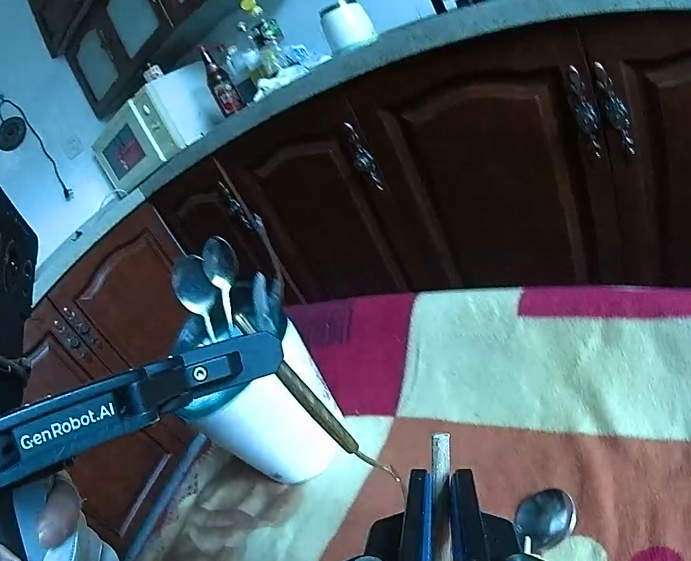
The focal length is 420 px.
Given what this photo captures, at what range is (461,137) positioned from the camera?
654 mm

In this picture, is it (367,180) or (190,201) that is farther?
(190,201)

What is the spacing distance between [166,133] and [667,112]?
135.0 centimetres

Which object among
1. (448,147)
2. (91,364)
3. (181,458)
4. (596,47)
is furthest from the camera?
(181,458)

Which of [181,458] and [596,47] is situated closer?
[596,47]

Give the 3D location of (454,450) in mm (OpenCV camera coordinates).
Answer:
(78, 122, 281)

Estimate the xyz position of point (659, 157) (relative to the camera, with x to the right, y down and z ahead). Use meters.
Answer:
(0.438, -0.212, 0.484)

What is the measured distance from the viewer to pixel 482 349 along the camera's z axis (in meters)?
0.31

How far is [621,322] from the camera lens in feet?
0.80

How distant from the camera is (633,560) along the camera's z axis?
15.3 centimetres

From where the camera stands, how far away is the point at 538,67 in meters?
0.52

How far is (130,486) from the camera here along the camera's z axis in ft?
3.46

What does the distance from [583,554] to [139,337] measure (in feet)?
4.05

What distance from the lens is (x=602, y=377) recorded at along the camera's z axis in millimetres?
243

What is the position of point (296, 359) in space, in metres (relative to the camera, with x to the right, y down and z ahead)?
(-0.037, 0.058, 0.312)

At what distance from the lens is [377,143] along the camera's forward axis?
0.74 metres

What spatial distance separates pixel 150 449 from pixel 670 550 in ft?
4.29

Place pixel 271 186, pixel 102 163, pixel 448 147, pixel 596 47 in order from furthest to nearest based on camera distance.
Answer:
1. pixel 102 163
2. pixel 271 186
3. pixel 448 147
4. pixel 596 47

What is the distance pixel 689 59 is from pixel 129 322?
1371 millimetres

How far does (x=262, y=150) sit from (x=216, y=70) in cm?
51.6

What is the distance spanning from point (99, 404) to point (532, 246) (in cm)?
73.3

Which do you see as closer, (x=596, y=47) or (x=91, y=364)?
(x=596, y=47)

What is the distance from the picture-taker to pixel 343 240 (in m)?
0.94
